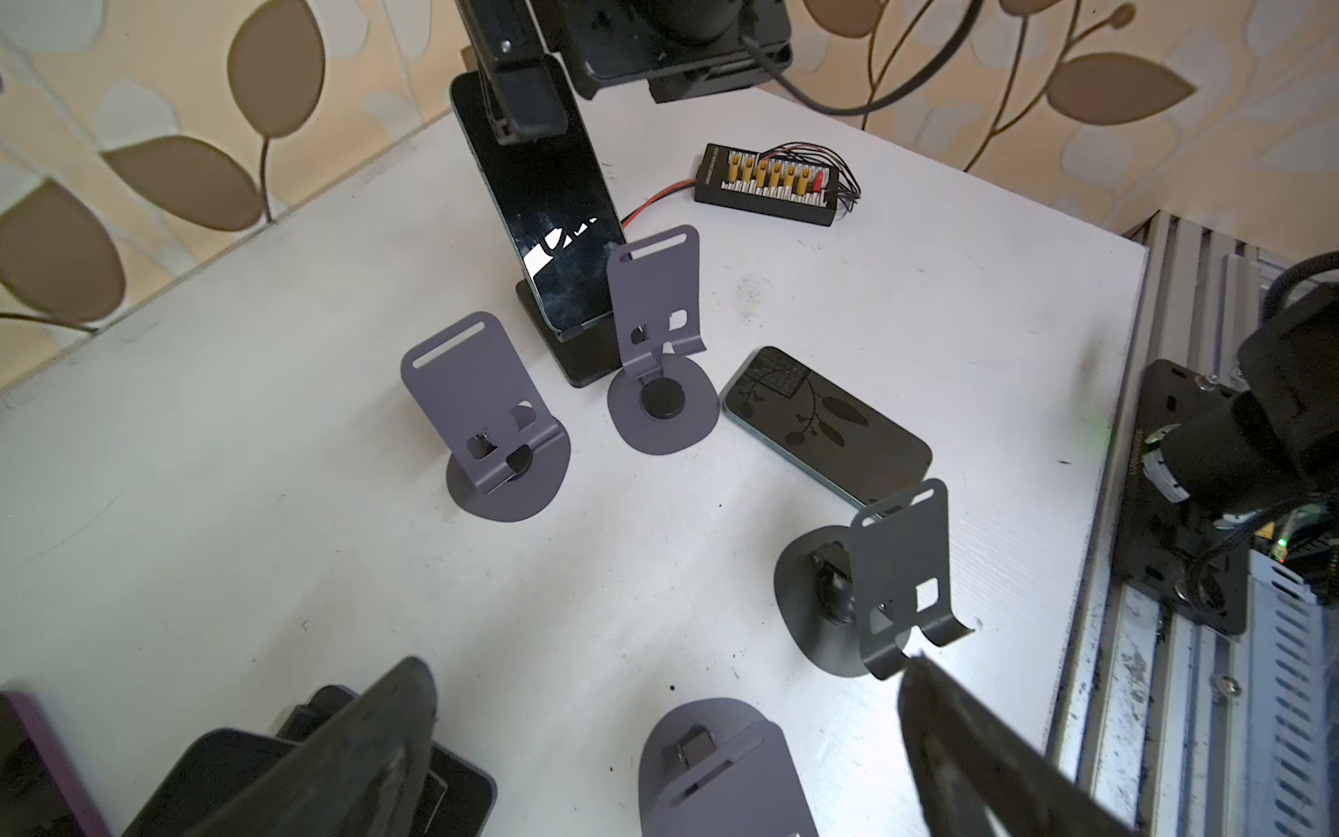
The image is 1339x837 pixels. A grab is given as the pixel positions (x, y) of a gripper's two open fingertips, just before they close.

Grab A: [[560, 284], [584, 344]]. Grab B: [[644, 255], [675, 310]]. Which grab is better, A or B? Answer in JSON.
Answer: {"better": "B", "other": "misses"}

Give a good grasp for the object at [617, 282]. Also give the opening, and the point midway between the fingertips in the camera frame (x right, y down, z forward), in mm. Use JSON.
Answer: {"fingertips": [[600, 308], [704, 262]], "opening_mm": 73, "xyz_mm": [-8, -74, 282]}

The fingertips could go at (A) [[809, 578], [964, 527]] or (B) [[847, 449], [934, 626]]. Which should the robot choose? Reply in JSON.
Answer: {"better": "A", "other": "slips"}

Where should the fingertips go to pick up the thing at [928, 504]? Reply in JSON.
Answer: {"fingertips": [[819, 585], [962, 536]]}

